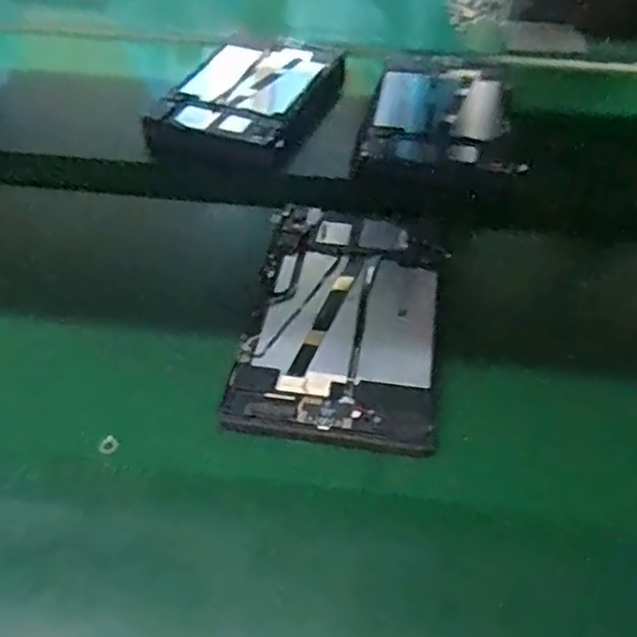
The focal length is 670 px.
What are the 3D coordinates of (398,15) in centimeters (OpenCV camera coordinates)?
(14.8, -56.0, 123.8)

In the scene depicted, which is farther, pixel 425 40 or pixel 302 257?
pixel 425 40

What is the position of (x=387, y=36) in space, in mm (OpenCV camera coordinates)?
(128, -528, 1255)

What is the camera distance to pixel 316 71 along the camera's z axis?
0.787 metres

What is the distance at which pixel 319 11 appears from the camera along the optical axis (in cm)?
117.1

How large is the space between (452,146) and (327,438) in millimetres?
373

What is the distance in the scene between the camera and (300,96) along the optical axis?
73.8cm

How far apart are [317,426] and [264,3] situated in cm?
89.4

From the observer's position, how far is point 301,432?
457 millimetres

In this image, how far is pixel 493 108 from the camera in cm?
73.8

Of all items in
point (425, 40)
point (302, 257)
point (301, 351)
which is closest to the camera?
point (301, 351)

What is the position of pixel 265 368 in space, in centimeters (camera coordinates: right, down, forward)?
(-3.9, 3.7, 49.6)

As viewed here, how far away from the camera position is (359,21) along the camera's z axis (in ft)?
3.970

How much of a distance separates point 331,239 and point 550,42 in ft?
1.672

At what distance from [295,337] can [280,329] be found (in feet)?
0.049

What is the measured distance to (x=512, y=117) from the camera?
2.384ft

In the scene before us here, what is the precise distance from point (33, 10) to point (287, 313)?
72.7 centimetres

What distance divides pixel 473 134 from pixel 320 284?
0.277 meters

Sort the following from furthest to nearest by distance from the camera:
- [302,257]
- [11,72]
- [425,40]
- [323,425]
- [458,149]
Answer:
[425,40]
[11,72]
[458,149]
[302,257]
[323,425]

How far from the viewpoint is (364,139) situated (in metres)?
0.688

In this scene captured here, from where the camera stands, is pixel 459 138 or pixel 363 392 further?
pixel 459 138

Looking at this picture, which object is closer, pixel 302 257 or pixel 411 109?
pixel 302 257

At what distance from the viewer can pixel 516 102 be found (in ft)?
2.448
